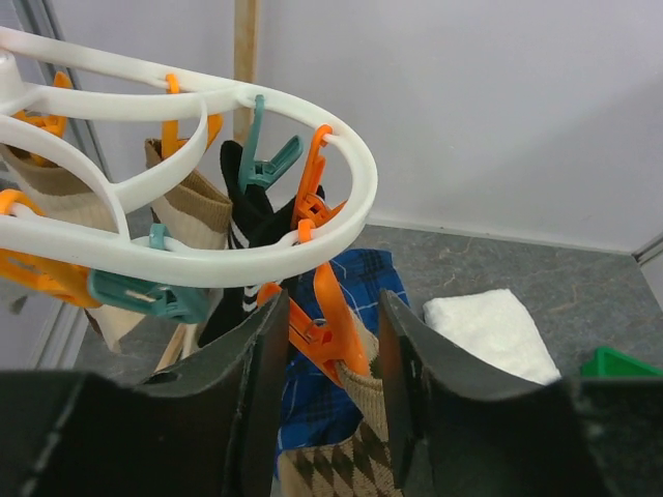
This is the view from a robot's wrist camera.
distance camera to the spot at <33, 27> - 50.6 centimetres.
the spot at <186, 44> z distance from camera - 55.5 centimetres.
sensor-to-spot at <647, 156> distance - 73.0 centimetres.
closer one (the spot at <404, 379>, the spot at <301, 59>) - The spot at <404, 379>.
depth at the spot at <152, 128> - 66.9 centimetres.
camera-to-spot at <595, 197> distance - 81.3 centimetres.
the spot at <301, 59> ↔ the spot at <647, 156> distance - 64.3 centimetres.
